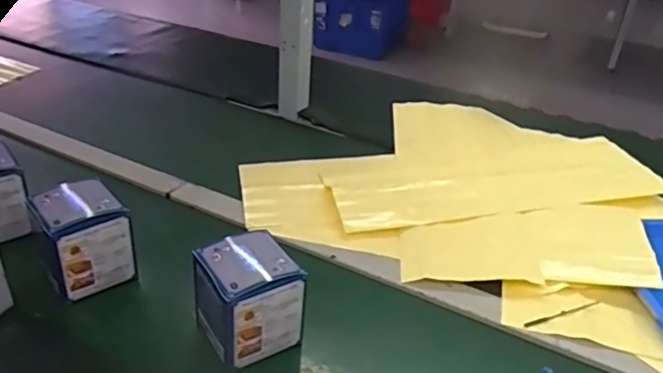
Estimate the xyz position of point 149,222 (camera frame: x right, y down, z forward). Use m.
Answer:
(-0.260, 0.051, 0.810)

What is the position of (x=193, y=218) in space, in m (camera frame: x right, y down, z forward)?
(-0.194, 0.044, 0.798)

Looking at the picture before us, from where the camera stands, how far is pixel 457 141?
93.5 centimetres

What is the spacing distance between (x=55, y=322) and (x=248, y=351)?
21.1 cm

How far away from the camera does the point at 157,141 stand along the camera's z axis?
3.985 ft

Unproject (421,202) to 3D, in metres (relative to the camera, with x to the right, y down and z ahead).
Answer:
(0.123, 0.021, 0.778)

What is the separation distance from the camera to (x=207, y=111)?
1.11 meters

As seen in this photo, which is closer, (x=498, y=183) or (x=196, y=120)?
(x=498, y=183)

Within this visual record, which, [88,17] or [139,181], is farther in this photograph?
[88,17]

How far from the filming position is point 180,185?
2.608 ft

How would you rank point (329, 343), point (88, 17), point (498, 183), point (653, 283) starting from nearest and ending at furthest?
point (653, 283)
point (329, 343)
point (498, 183)
point (88, 17)

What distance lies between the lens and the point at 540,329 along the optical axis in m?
0.62

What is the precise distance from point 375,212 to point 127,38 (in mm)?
853

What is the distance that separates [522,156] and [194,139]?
2.158 ft

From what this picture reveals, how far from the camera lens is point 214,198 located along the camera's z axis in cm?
78.1

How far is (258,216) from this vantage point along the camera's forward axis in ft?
2.49

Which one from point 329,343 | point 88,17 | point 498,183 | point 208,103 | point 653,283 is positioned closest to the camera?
point 653,283

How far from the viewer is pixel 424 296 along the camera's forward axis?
65.9 cm

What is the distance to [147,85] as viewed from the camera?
108.4 centimetres

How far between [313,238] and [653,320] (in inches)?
15.81

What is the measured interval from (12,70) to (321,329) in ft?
2.78

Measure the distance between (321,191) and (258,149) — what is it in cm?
40.7

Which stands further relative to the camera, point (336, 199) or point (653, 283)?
point (336, 199)
